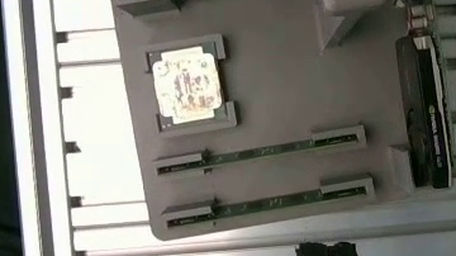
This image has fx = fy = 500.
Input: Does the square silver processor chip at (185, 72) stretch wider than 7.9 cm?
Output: No.
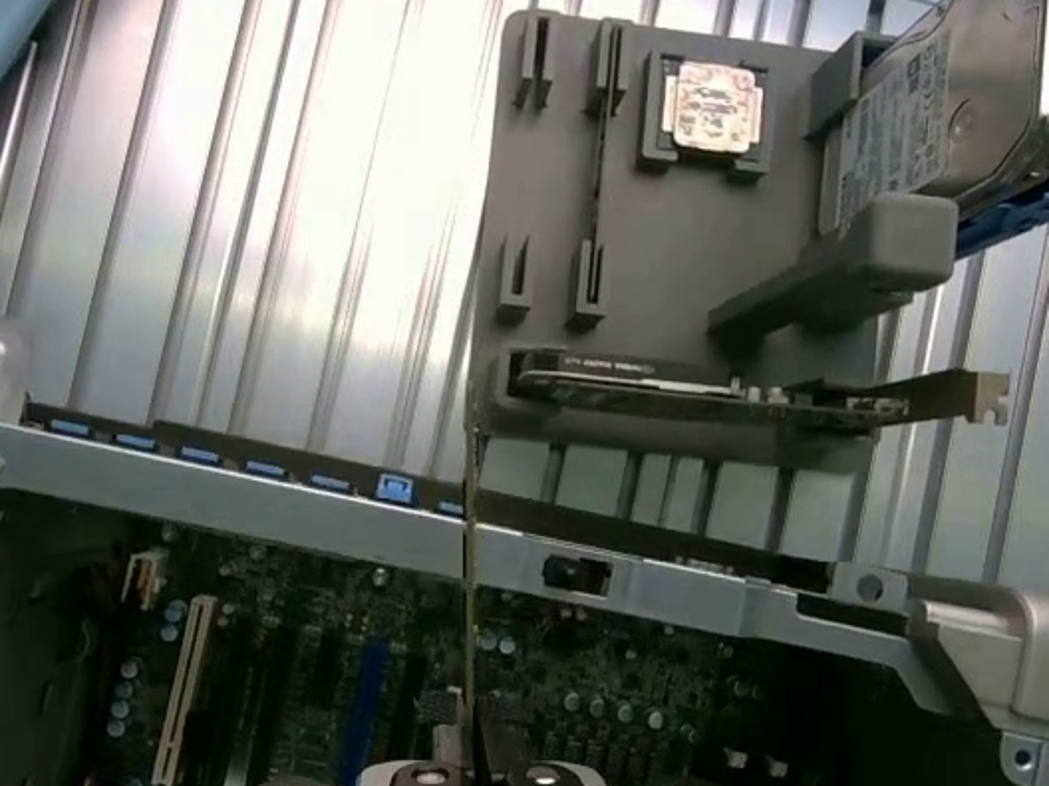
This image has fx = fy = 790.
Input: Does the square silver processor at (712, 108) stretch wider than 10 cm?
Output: No.
